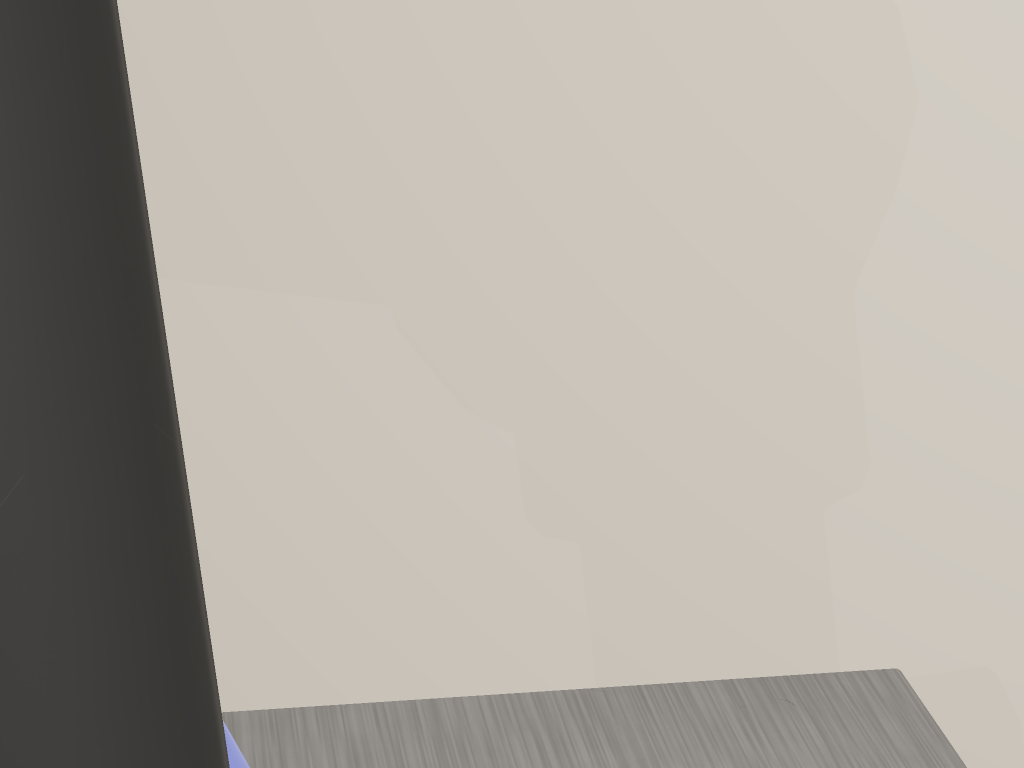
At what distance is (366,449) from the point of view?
9.241 feet

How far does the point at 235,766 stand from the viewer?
23.44 inches

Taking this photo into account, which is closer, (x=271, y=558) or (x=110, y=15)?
(x=110, y=15)

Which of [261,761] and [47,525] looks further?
[261,761]

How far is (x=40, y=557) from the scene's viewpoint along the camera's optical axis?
1.500 feet

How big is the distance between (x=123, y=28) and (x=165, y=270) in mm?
243

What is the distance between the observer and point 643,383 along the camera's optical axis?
8.885 ft

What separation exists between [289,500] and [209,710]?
2.374m

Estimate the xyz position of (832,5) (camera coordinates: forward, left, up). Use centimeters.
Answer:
(255.1, -28.7, 33.9)

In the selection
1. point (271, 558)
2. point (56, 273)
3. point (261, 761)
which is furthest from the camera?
point (271, 558)

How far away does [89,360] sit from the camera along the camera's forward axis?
457mm

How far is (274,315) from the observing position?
2.805 m

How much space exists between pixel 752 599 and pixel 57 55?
7.631 ft

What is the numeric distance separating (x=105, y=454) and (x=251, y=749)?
0.461 meters

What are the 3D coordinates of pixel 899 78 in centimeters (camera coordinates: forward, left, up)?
(255.1, -34.8, 27.4)

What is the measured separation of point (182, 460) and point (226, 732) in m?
0.123

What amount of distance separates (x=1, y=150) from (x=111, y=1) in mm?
38

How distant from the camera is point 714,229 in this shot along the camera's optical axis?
8.673 ft

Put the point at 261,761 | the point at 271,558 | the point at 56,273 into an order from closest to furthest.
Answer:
the point at 56,273 → the point at 261,761 → the point at 271,558

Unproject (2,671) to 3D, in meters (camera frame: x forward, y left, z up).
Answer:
(0.460, 0.082, -0.046)

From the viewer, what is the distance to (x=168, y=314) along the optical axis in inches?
111.83

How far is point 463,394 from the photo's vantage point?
9.081ft
